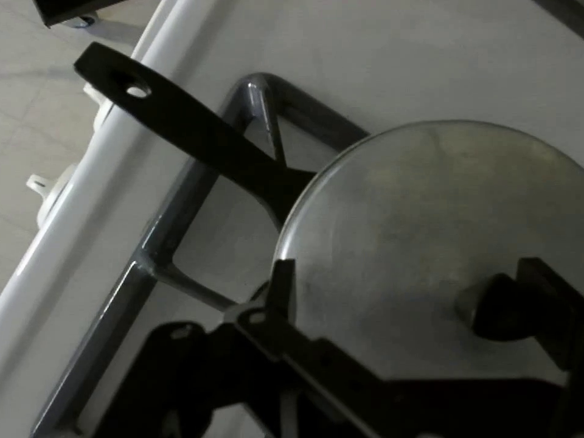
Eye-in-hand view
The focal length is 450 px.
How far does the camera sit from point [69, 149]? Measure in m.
1.142 metres

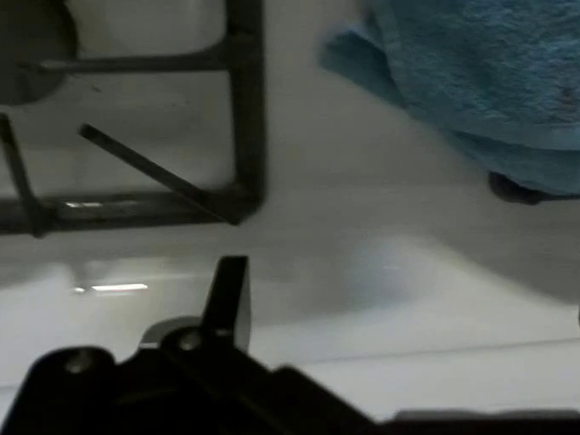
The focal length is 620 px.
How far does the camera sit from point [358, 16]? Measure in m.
0.324 metres

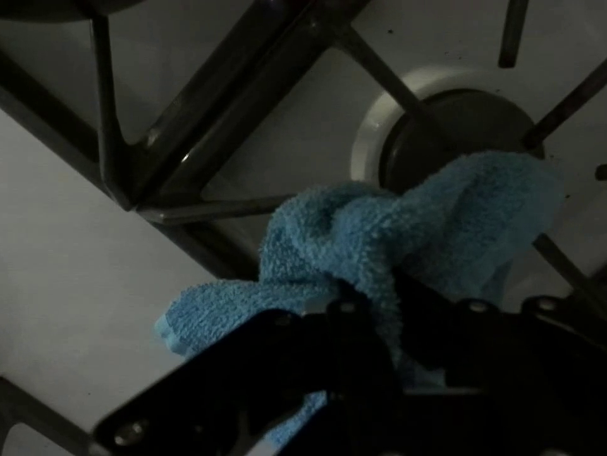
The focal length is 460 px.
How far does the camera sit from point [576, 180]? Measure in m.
0.266 metres

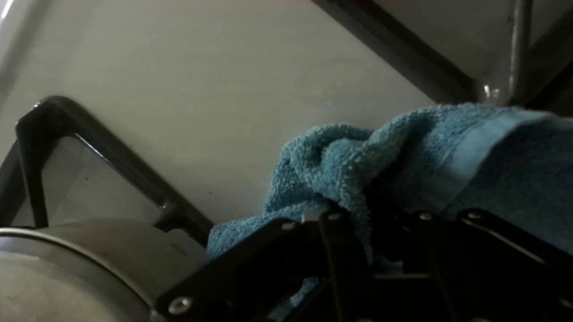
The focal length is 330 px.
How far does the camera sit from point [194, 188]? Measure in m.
0.212 metres

